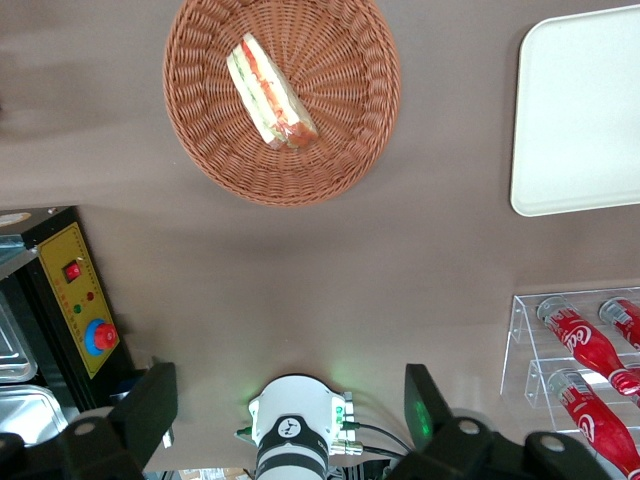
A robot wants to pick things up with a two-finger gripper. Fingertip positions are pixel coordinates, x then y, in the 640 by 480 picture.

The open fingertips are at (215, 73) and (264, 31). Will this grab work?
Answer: No

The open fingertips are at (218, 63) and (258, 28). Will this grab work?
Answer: No

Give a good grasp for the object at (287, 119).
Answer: [[243, 127], [299, 79]]

